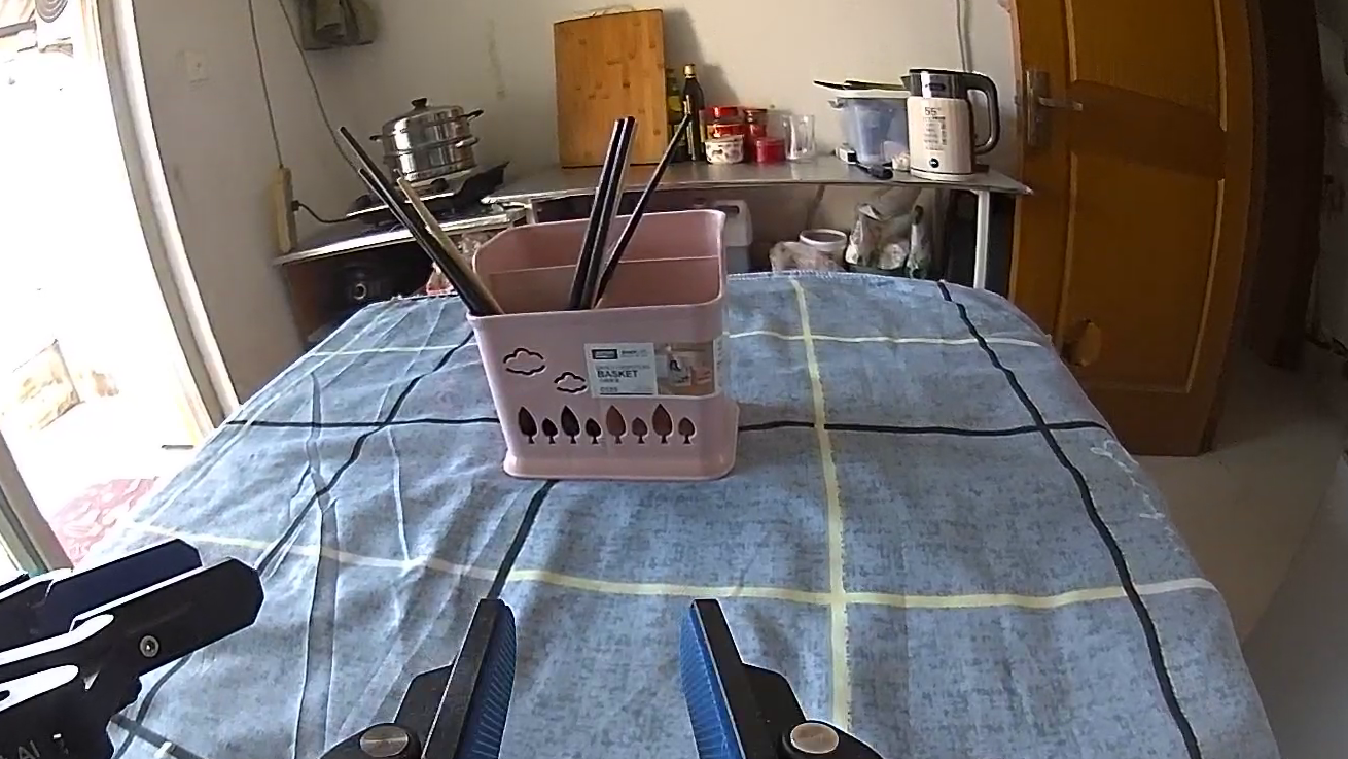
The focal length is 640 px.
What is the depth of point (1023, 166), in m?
1.054
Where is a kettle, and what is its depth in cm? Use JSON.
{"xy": [936, 110], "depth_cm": 98.8}
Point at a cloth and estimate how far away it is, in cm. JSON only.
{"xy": [931, 533], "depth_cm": 29.3}
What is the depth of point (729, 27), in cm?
136.2
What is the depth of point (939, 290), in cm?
56.0
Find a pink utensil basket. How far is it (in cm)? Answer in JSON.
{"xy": [616, 389], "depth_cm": 36.0}
